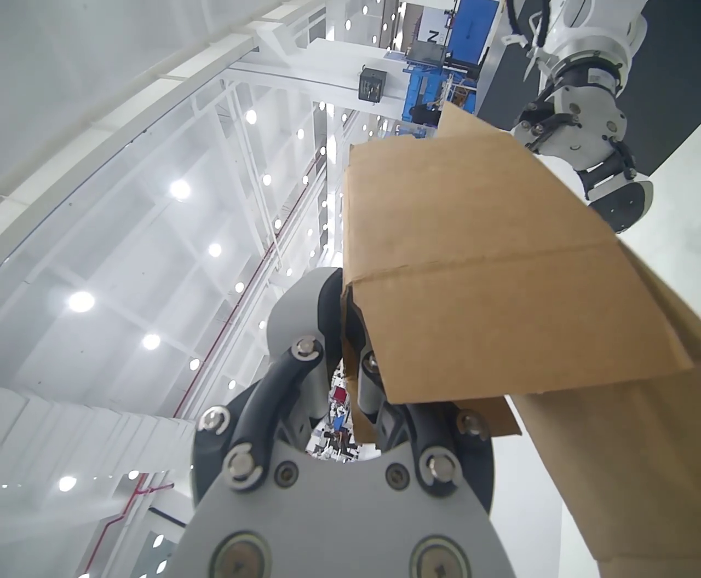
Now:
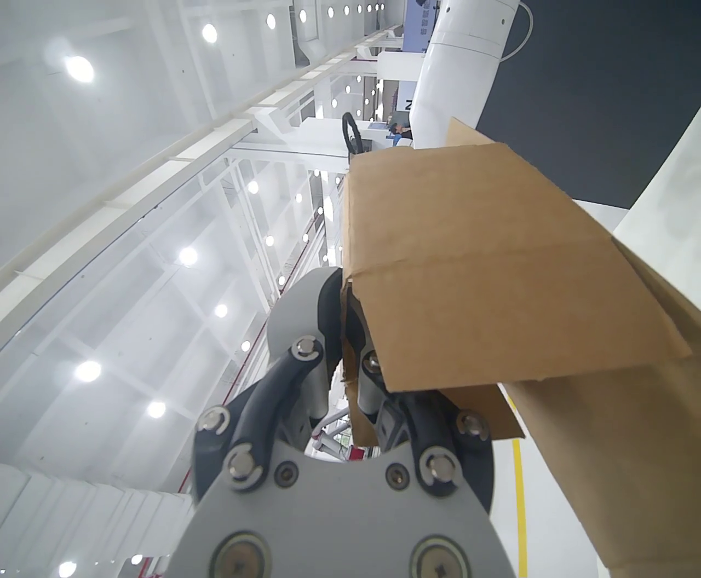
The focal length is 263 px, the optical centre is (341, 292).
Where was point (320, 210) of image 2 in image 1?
[322, 150]
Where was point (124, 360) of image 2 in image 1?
[117, 293]
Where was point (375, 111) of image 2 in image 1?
[394, 40]
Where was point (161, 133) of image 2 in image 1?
[151, 46]
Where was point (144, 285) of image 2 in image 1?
[134, 217]
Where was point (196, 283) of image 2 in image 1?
[189, 219]
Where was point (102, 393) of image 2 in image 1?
[97, 324]
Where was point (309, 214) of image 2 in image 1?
[311, 154]
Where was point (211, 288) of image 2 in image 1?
[205, 226]
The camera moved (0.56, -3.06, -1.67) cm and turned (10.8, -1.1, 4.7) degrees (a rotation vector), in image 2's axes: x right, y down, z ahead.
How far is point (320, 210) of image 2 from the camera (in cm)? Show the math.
In image 1: (322, 150)
Lens distortion: small
Without the rotation = (322, 150) rotated by (-10.8, 1.1, -4.7) degrees = (320, 210)
Shift in x = 320 − 320 = 0 px, too small to triangulate
Depth by eye ≈ 934.7 cm
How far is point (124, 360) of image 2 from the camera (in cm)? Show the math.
In image 1: (117, 293)
Lens distortion: too large to triangulate
Depth by eye ≈ 434.8 cm
